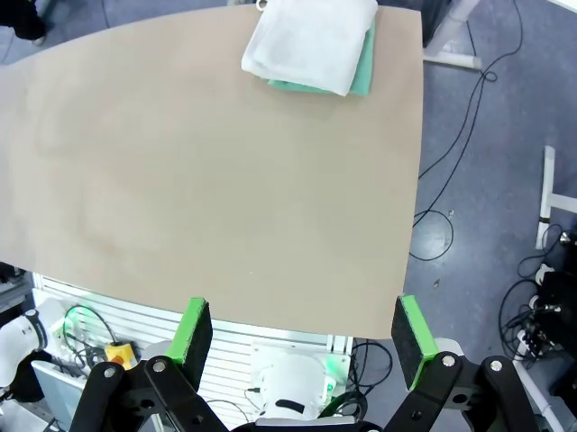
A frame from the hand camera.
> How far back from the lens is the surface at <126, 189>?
60.0 centimetres
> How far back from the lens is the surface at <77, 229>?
64.0 centimetres
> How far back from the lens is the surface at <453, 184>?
131.9 centimetres
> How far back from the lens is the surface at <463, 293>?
138.7 centimetres
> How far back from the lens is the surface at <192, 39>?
53.2 centimetres
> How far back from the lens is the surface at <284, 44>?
44.8 centimetres
